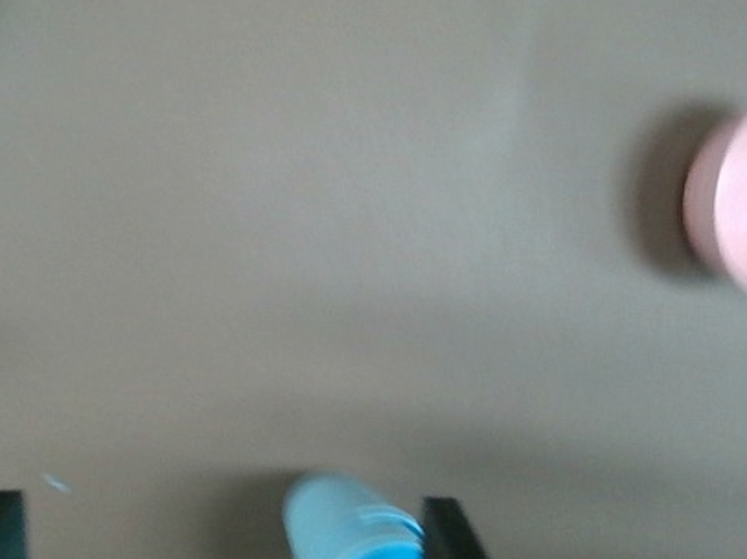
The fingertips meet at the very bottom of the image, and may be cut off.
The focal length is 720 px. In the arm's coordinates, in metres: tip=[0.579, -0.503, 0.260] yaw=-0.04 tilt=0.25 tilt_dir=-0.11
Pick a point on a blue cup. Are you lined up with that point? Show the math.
Blue cup: at (356, 545)
Where the gripper would land: (143, 331)
Error right in the picture ≈ 0.091 m
Error up in the picture ≈ -0.090 m
Picture right, in the arm's axes = (cos(yaw), sin(yaw)) = (cos(-0.04), sin(-0.04)) = (0.999, -0.040)
Picture up, in the arm's axes = (-sin(yaw), cos(yaw)) = (0.040, 0.999)
Move = error right × picture right + error up × picture up = 0.091 × (0.999, -0.040) + (-0.090) × (0.040, 0.999) = (0.087, -0.094) m
Goal = tip + move = (0.579, -0.503) + (0.087, -0.094) = (0.666, -0.597) m
Length of the move = √(0.087² + (-0.094)²) = 0.128 m
Lined up (within 0.02 m)? 0.128 ≥ 0.02, so no
